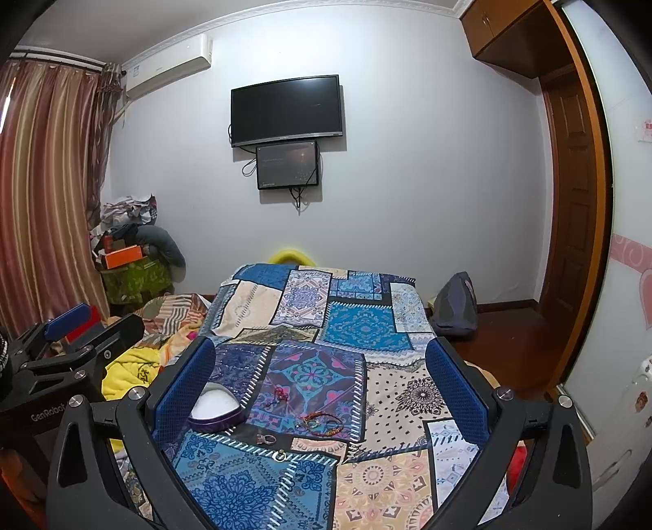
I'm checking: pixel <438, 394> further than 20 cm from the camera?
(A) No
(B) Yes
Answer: (B) Yes
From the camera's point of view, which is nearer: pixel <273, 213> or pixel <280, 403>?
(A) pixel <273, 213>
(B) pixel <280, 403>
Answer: (B) pixel <280, 403>
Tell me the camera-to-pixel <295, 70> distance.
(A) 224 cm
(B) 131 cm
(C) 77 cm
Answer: (B) 131 cm
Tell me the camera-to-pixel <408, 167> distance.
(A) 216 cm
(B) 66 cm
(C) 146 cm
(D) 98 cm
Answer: (C) 146 cm
